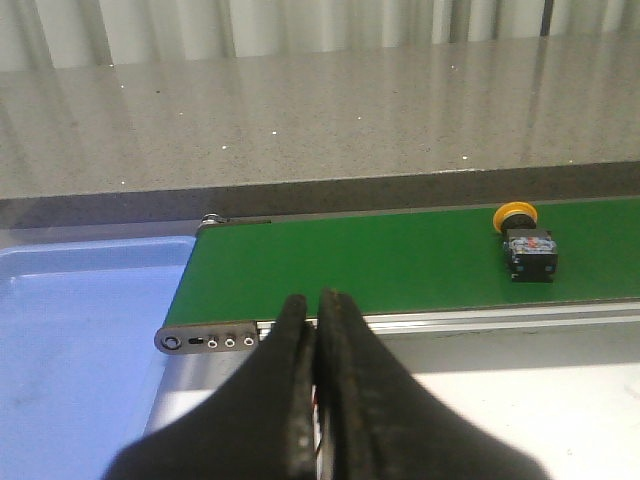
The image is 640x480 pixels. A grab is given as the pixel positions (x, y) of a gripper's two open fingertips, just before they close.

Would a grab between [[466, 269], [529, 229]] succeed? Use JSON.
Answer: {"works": false, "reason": "slips"}

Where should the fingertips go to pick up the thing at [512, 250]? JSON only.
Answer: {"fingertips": [[491, 260], [563, 262]]}

